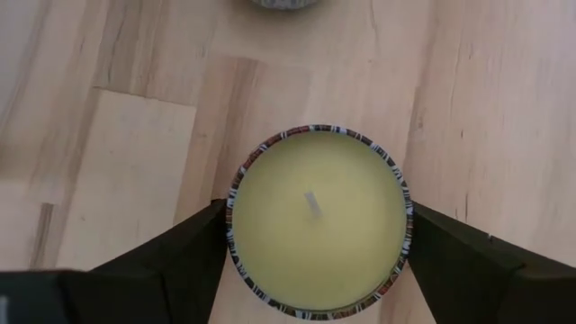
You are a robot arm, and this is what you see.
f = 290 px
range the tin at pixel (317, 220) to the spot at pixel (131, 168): 8.2 centimetres
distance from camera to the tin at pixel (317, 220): 9.4 centimetres
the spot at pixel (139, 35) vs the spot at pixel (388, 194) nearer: The spot at pixel (388, 194)
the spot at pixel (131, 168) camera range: 12.2 centimetres
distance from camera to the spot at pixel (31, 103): 12.1 centimetres
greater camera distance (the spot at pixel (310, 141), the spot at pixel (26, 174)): The spot at pixel (26, 174)
